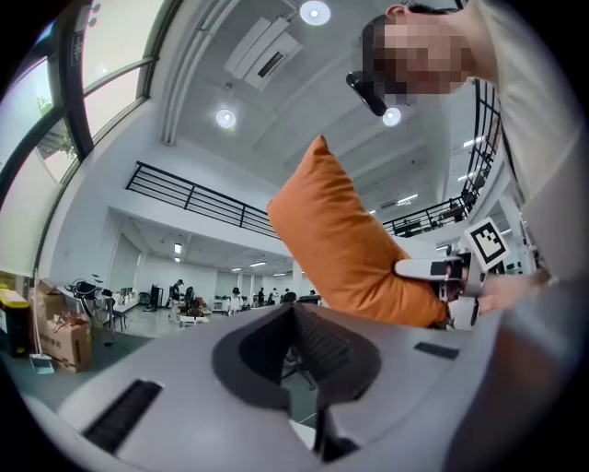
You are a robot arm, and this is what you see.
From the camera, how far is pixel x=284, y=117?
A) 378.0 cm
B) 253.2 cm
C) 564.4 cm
A

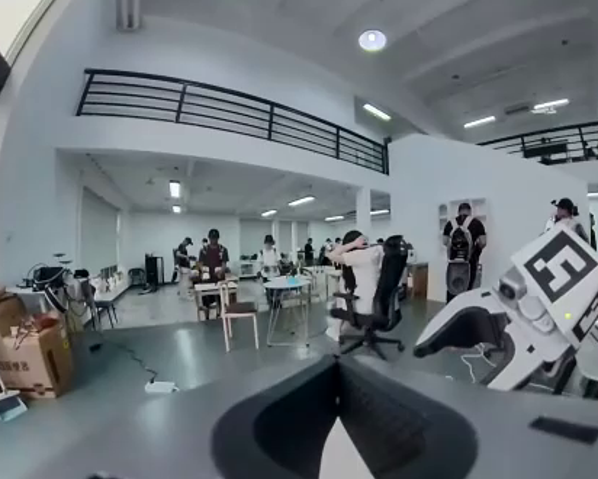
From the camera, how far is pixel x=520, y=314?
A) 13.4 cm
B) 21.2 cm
A

